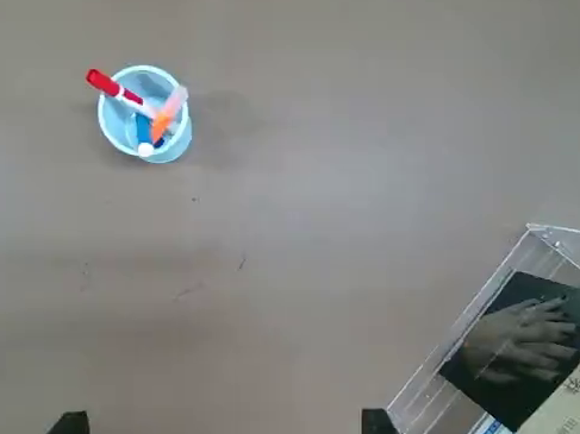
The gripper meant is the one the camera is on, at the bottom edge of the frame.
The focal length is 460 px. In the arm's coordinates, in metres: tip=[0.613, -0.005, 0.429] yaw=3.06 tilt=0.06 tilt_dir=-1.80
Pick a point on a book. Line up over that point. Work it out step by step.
Book: pixel (546, 359)
Spot straight below the gripper: (247, 274)
Offset right in the image ≈ 0.302 m
Offset up in the image ≈ -0.077 m
Image right, in the arm's axes = (cos(yaw), sin(yaw)) = (cos(3.06), sin(3.06)) = (-0.997, 0.082)
Image up, in the arm's axes = (-sin(yaw), cos(yaw)) = (-0.082, -0.997)
Move = offset right × image right + offset up × image up = 0.302 × (-0.997, 0.082) + (-0.077) × (-0.082, -0.997) = (-0.295, 0.102) m
Goal = tip + move = (0.613, -0.005) + (-0.295, 0.102) = (0.318, 0.097) m
Length of the move = √((-0.295)² + 0.102²) = 0.312 m
Lined up before the move (within 0.02 m)? 0.312 ≥ 0.02, so no
